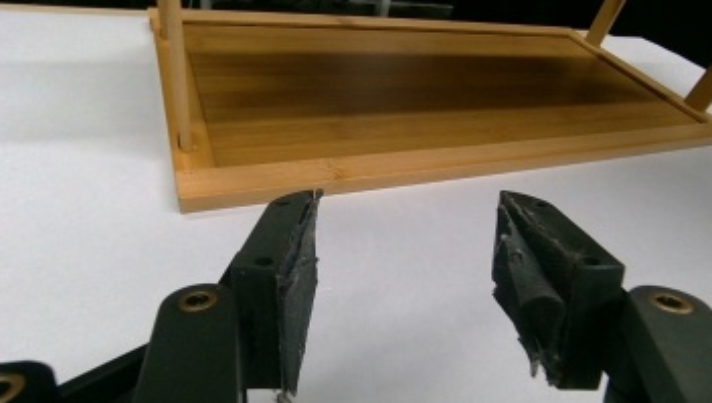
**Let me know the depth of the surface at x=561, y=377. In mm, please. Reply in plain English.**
It's about 78mm away.

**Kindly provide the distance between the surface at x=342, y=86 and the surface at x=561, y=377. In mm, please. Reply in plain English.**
Around 274mm.

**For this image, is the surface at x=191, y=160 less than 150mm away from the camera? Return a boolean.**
False

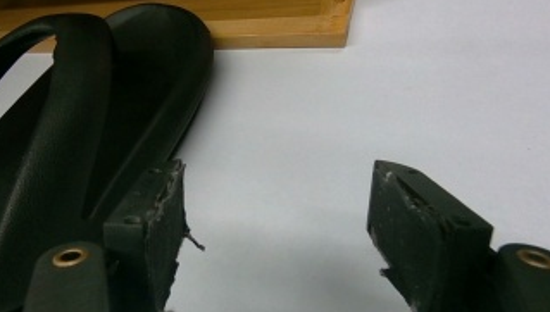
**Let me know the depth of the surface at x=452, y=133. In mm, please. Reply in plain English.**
It's about 174mm away.

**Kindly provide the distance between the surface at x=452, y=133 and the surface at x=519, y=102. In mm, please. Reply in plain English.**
Around 35mm.

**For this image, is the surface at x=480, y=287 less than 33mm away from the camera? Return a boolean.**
False

